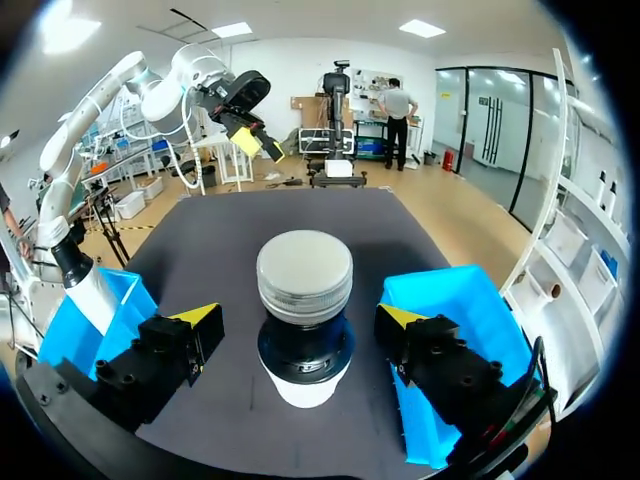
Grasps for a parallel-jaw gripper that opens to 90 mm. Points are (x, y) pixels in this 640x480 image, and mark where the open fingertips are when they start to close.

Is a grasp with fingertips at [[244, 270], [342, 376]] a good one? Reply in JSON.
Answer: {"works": true}

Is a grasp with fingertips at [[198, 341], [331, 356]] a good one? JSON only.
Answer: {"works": false, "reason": "slips"}

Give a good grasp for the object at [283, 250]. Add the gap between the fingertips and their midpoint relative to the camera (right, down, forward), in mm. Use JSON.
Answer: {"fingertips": [[243, 313], [369, 312]], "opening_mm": 62, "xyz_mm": [-1, 38, 95]}

